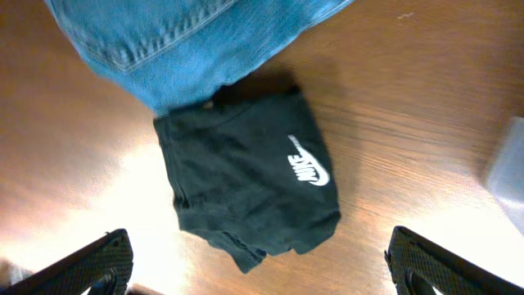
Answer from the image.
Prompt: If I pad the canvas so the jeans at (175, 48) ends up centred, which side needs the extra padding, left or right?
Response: left

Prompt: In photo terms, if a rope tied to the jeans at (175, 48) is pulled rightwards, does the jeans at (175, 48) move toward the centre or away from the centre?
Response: toward the centre

